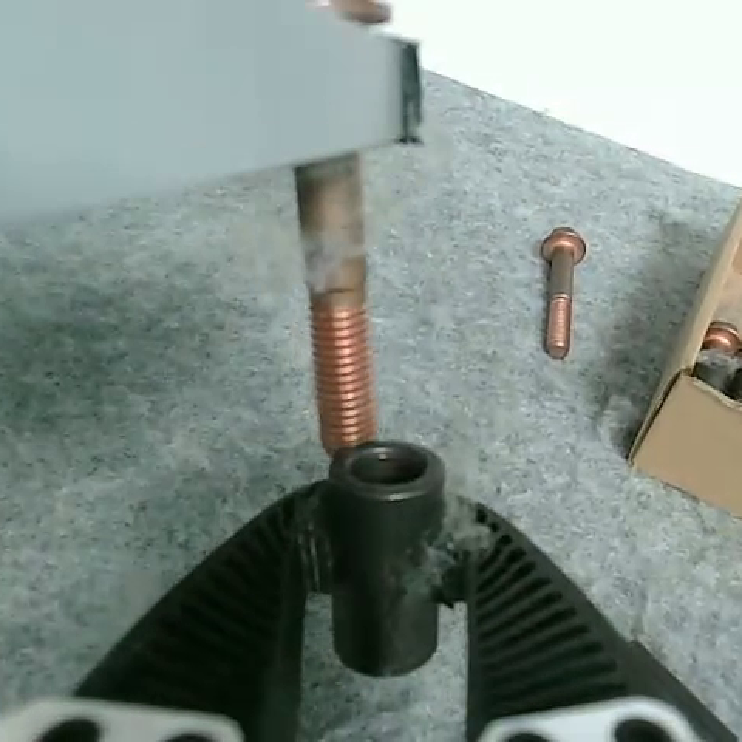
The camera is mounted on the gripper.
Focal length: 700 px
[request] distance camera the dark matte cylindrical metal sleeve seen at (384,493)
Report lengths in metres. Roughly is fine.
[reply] roughly 0.10 m
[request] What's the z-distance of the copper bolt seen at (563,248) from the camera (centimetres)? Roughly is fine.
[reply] roughly 32 cm
